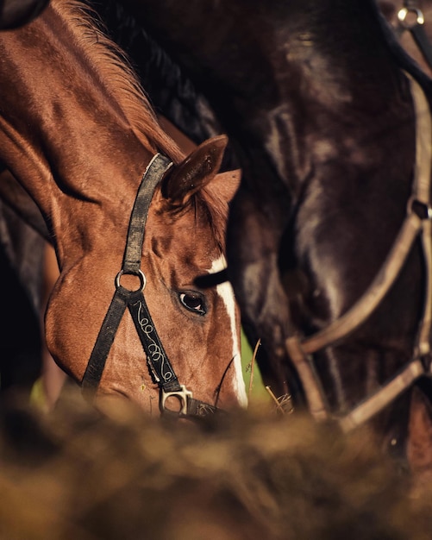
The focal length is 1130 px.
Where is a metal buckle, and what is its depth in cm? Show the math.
Pixel: (179, 397)
Opposite edges: (159, 405), (191, 395)
Size in pixels = √((191 − 159)² + (405 − 395)²) = 34 px
Real size ≈ 5.2 cm
Distance = focal length × real size ÷ size in pixels = 1130 × 5.2 ÷ 34 = 172.8 cm
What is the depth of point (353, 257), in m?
1.257
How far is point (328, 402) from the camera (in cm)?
127.2
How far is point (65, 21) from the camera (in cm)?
182.9
